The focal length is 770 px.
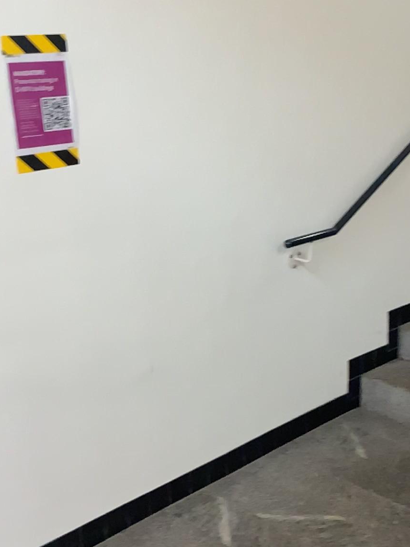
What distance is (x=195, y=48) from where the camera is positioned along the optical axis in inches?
101

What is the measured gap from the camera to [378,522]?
2631mm

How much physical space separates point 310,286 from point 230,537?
110 centimetres

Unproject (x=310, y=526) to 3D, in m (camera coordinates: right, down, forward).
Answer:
(0.36, 0.87, 2.62)

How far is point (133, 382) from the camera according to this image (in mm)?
2607

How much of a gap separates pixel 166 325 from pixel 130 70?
2.83 feet

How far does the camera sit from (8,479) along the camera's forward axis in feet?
7.59

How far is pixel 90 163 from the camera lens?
2.35 meters

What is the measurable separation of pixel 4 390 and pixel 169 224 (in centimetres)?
78

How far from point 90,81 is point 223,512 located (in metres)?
1.55

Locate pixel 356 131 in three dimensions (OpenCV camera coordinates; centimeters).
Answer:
(64, -60, 325)

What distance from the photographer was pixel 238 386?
2979 mm

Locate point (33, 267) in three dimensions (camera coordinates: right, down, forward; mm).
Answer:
(-509, -16, 2266)

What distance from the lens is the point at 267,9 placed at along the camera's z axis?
277 centimetres

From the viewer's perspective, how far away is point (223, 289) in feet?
9.30

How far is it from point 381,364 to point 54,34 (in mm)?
2164

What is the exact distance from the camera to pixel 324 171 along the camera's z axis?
3141mm
